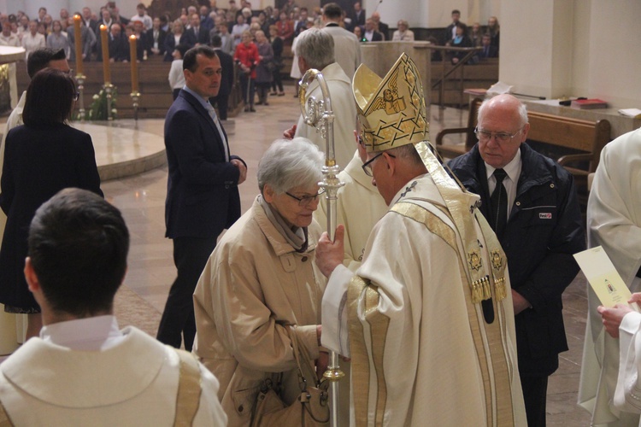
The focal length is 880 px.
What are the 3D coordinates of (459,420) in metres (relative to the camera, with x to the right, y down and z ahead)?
(0.38, 0.57, 2.42)

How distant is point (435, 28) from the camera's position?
19391 millimetres

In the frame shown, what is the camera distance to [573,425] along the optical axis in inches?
151

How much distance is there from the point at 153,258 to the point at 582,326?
313cm

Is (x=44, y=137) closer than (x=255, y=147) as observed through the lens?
Yes

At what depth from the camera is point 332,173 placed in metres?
2.65

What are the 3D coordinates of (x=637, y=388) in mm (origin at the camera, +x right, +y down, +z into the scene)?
(935, 519, 2592)

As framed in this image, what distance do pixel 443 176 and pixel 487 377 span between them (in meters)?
0.59

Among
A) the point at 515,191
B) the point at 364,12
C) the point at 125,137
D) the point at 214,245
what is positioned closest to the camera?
the point at 515,191

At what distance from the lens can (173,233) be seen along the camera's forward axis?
4.20 m

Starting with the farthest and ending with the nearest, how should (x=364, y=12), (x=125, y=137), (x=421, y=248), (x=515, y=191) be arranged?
(x=364, y=12) > (x=125, y=137) > (x=515, y=191) > (x=421, y=248)

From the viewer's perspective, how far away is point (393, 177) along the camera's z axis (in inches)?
101

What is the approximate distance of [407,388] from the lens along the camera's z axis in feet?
7.92

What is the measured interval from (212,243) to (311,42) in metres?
1.46

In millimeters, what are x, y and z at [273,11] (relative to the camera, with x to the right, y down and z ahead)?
(-1262, -5376, 23344)

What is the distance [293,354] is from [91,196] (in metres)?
1.26

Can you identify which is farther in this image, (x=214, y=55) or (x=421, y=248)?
(x=214, y=55)

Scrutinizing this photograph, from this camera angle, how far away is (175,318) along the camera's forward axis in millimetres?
4203

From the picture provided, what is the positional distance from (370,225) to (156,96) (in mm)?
13275

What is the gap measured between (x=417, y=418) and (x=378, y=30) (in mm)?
17042

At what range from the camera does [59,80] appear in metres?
3.67

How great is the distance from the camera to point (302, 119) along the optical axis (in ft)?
16.7

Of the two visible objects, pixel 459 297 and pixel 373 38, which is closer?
pixel 459 297
